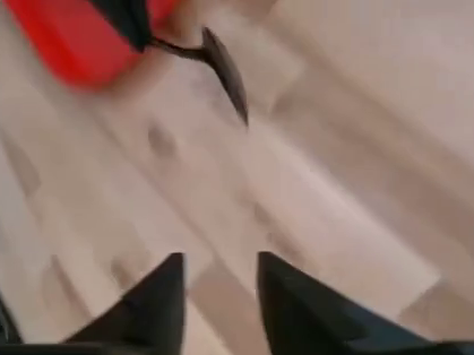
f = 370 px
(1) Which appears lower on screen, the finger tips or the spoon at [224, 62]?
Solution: The finger tips
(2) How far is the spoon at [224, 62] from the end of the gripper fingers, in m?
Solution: 0.210 meters
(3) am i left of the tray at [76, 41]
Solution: No
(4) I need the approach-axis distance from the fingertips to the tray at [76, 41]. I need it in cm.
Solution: 29.4 centimeters
